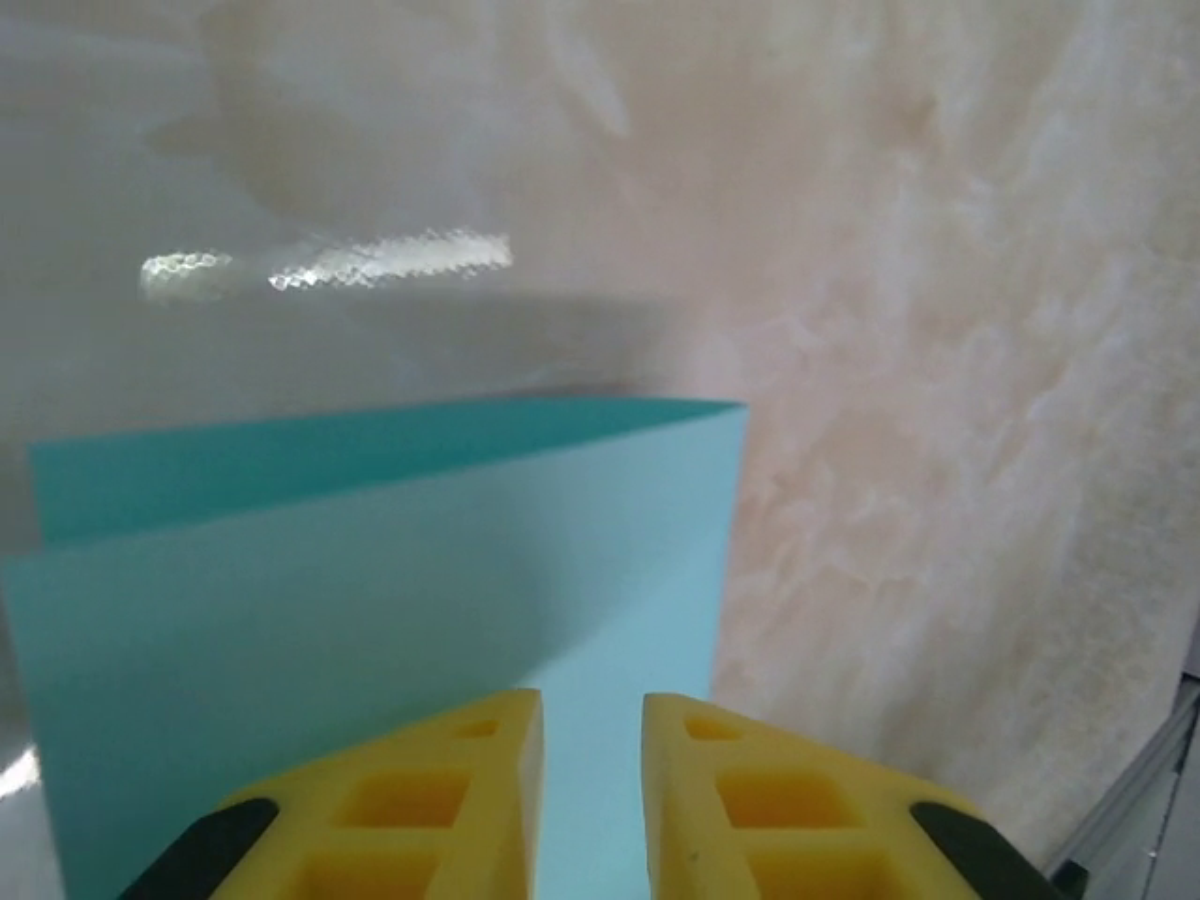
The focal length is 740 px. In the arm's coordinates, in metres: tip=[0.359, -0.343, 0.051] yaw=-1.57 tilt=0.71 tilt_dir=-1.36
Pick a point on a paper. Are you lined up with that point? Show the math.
Paper: pixel (377, 584)
Where the gripper would land if lowered vertically: (520, 667)
Gap right in the picture ~ -0.020 m
Gap up in the picture ~ 0.021 m
Picture right, in the arm's axes = (cos(yaw), sin(yaw)) = (cos(-1.57), sin(-1.57)) = (0.001, -1.000)
Picture up, in the arm's axes = (-sin(yaw), cos(yaw)) = (1.000, 0.001)
Move = gap right * picture right + gap up * picture up = -0.020 * (0.001, -1.000) + 0.021 * (1.000, 0.001) = (0.021, 0.020) m
New position = tip + move = (0.359, -0.343) + (0.021, 0.020) = (0.380, -0.323) m
Distance to move = sqrt(0.021**2 + 0.020**2) = 0.029 m
Lined up (within 0.02 m)? 0.029 >= 0.02, so no
